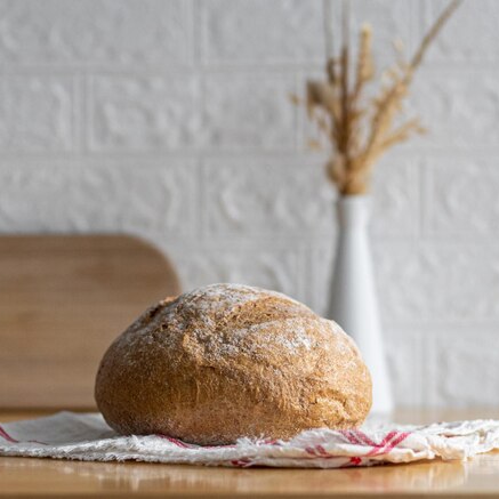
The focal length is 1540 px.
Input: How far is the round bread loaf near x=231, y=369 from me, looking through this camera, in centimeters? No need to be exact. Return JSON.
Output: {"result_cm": 118}
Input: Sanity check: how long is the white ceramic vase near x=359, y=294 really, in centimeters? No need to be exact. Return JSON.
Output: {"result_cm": 23}
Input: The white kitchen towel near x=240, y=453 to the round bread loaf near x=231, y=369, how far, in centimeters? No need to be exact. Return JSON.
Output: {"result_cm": 7}
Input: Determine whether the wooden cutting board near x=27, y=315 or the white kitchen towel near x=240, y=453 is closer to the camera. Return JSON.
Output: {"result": "white kitchen towel"}
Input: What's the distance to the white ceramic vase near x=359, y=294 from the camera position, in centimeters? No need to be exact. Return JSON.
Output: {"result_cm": 163}
